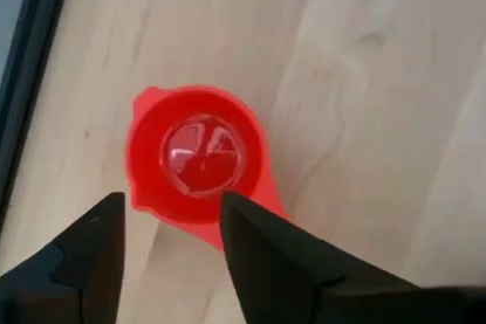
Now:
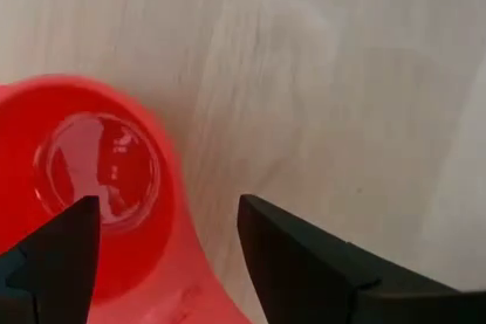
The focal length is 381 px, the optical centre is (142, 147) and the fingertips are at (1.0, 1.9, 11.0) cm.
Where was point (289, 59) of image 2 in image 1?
[335, 90]
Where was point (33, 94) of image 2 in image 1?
[182, 96]
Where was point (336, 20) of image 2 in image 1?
[367, 67]
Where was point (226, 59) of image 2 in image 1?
[293, 88]
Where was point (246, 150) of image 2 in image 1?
[302, 149]
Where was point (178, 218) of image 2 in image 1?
[262, 186]
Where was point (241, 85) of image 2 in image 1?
[302, 105]
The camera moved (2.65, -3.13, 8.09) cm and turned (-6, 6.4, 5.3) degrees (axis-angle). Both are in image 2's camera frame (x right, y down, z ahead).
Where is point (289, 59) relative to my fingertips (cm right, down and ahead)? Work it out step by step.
Same point in image 1: (335, 90)
Lens distortion: small
With the camera's turn undone = (335, 90) rotated by (6, -6.4, -5.3) degrees = (280, 37)
Disparity in y = 37 - 59 = -22 px
Pixels from centre = 37 - 147 = -110 px
Depth = (focal length * move down - pixels from centre * move ahead) / disparity = (381 * (-3.13) - (-110) * 8.09) / (-22) = (-1192.53 - (-889.9)) / (-22) = -302.63 / (-22) = 13.8 cm
Right of the camera = (x - centre x) * depth / focal length = (289 - 142) * 13.8 / 381 = 5.3 cm
Down from the camera = (y - centre y) * depth / focal length = (59 - 147) * 13.8 / 381 = -3.2 cm
Offset = (right, down, depth) - fingertips = (5.3, -3.2, 13.8) - (1.0, 1.9, 11.0) = (4.3, -5.1, 2.8) cm
Between the fingers? no
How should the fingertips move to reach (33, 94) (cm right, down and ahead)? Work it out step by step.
Same point in image 1: (182, 96)
Lens distortion: small
With the camera's turn undone = (182, 96) rotated by (6, -6.4, -5.3) degrees = (133, 53)
Disparity in x = 133 - 33 = 100 px
Pixels from centre = 133 - 142 = -9 px
Depth = (focal length * move right - pixels from centre * move ahead) / disparity = (381 * 2.65 - (-9) * 8.09) / 100 = (1009.65 - (-72.81)) / 100 = 1082.46 / 100 = 10.8 cm
Right of the camera = (x - centre x) * depth / focal length = (33 - 142) * 10.8 / 381 = -3.1 cm
Down from the camera = (y - centre y) * depth / focal length = (94 - 147) * 10.8 / 381 = -1.5 cm
Offset = (right, down, depth) - fingertips = (-3.1, -1.5, 10.8) - (1.0, 1.9, 11.0) = (-4.1, -3.4, -0.2) cm
Between the fingers? no
